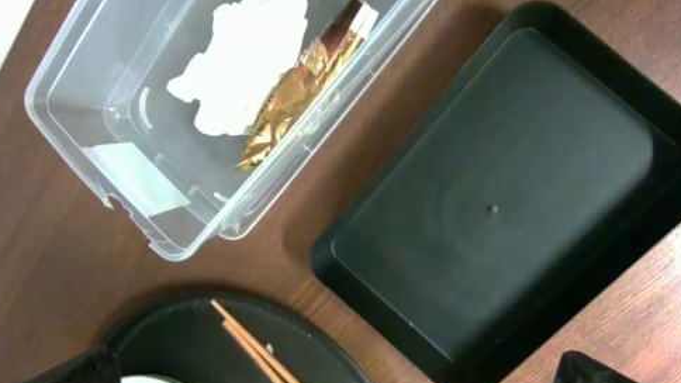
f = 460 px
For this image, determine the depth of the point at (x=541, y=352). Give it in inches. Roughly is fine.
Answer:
16 in
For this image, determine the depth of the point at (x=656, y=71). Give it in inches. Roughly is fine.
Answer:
14 in
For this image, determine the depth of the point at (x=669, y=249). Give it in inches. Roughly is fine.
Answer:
14 in
